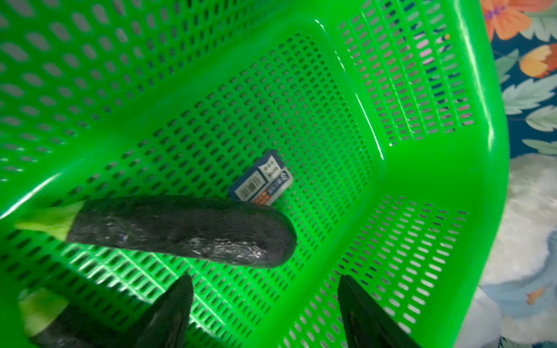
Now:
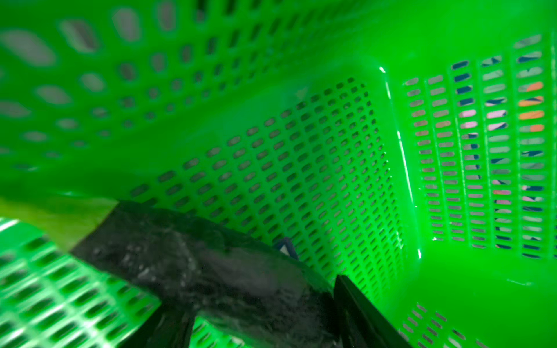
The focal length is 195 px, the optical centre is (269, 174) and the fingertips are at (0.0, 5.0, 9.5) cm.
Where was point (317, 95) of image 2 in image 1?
[274, 49]
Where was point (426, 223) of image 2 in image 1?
[381, 133]
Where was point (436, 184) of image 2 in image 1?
[379, 99]
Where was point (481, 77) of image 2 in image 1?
[381, 8]
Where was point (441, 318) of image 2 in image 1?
[402, 198]
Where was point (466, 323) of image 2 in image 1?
[422, 194]
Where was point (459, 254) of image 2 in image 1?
[409, 149]
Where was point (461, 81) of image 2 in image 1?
[372, 16]
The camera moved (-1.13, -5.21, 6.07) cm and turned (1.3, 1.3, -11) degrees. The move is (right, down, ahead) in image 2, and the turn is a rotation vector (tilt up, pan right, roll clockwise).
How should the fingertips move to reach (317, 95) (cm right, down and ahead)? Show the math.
Same point in image 1: (274, 49)
Lens distortion: small, but non-square pixels can throw off triangulation
Depth ≈ 12.4 cm
Right of the camera ≈ 3.1 cm
Down from the camera ≈ -4.7 cm
From the fingertips = (right, down, depth) - fingertips = (3.1, -4.7, 12.4) - (0.0, 5.0, 9.5) = (3.1, -9.7, 2.9) cm
Is that point where the fingertips would close? no
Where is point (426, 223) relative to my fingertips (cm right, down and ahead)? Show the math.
Same point in image 1: (381, 133)
Lens distortion: small, but non-square pixels can throw off triangulation
Depth ≈ 18.0 cm
Right of the camera ≈ 14.6 cm
Down from the camera ≈ 4.2 cm
From the fingertips = (right, down, depth) - fingertips = (14.6, 4.2, 18.0) - (0.0, 5.0, 9.5) = (14.6, -0.8, 8.5) cm
Is that point where the fingertips would close? no
